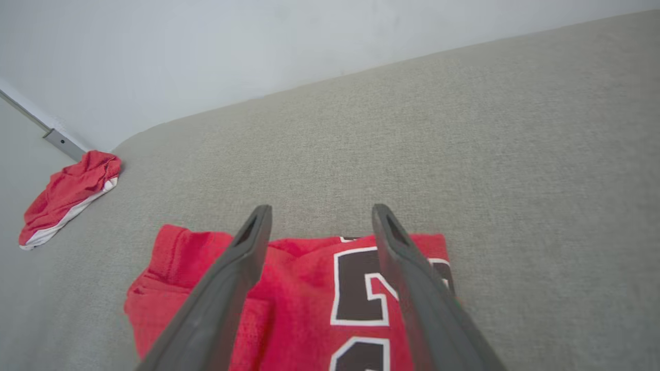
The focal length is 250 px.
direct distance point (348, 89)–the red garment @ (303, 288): 263 mm.
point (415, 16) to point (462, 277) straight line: 441 mm.
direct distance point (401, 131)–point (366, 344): 180 mm.
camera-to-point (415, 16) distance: 422 mm.
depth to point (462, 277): 151 mm.
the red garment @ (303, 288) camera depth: 144 mm.
